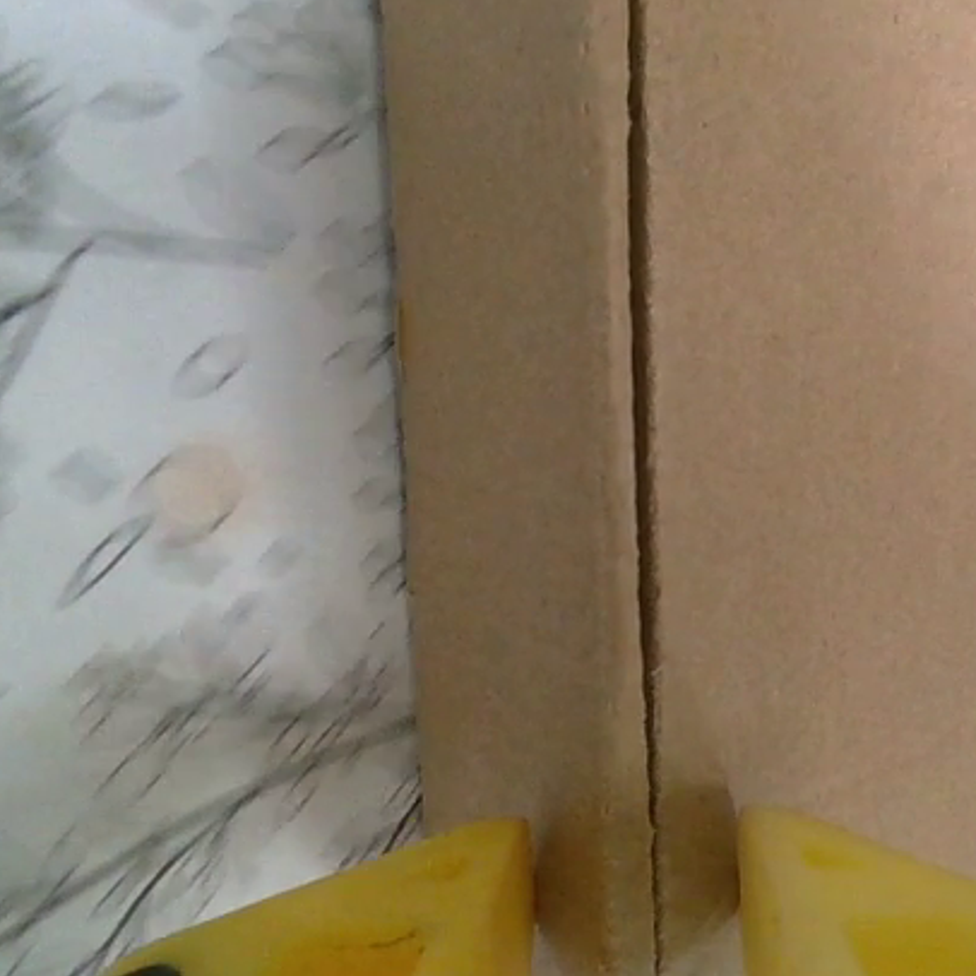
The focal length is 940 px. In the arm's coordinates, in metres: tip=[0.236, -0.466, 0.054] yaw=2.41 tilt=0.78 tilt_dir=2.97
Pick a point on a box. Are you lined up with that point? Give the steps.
Box: at (883, 316)
Spot straight below the gripper: (634, 858)
Gap right in the image ≈ 0.033 m
Gap up in the image ≈ 0.056 m
Image right, in the arm's axes = (cos(yaw), sin(yaw)) = (cos(2.41), sin(2.41)) = (-0.744, 0.668)
Image up, in the arm's axes = (-sin(yaw), cos(yaw)) = (-0.668, -0.744)
Move = gap right * image right + gap up * image up = 0.033 * (-0.744, 0.668) + 0.056 * (-0.668, -0.744) = (-0.062, -0.020) m
New position = tip + move = (0.236, -0.466) + (-0.062, -0.020) = (0.174, -0.486) m
Length of the move = sqrt((-0.062)^2 + (-0.020)^2) = 0.065 m
Lined up (within 0.02 m)? 0.065 >= 0.02, so no
